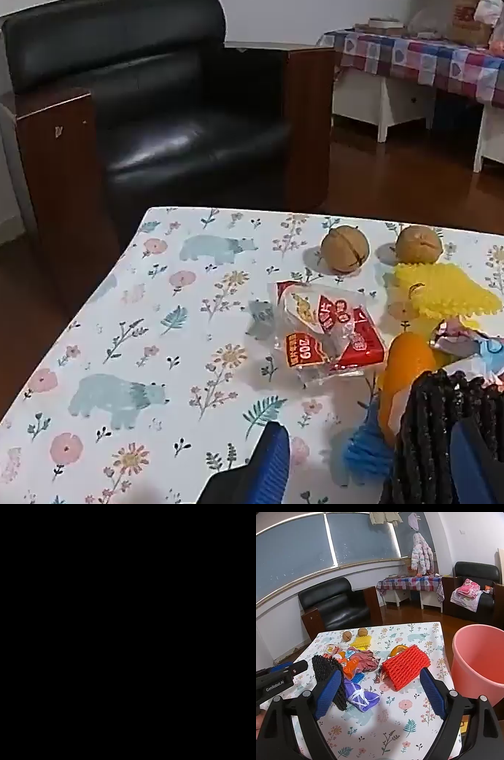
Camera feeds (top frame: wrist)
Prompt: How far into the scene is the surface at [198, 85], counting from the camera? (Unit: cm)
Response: 147.6 cm

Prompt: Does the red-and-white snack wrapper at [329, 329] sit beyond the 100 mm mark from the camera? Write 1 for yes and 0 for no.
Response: 1

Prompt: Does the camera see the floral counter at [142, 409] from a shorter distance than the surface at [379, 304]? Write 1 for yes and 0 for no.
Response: 1

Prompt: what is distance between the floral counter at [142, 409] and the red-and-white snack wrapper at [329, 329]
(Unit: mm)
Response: 121 mm

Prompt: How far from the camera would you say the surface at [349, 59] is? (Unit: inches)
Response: 78.6 in

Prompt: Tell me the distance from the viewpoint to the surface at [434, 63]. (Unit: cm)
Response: 165.2 cm

